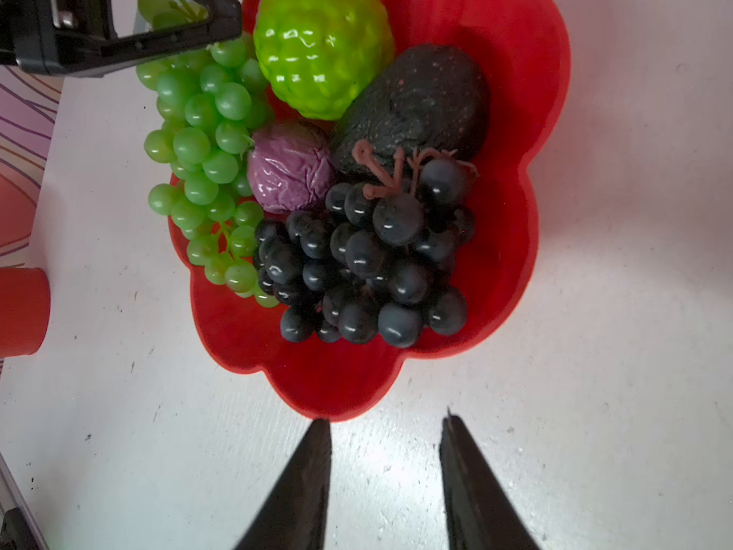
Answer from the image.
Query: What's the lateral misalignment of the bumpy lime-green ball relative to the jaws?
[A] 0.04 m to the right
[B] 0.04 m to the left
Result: B
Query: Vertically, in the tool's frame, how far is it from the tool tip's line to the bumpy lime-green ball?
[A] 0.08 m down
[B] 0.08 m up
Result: B
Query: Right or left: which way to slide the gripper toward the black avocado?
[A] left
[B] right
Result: B
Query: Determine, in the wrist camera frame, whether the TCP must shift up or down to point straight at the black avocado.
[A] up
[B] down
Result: A
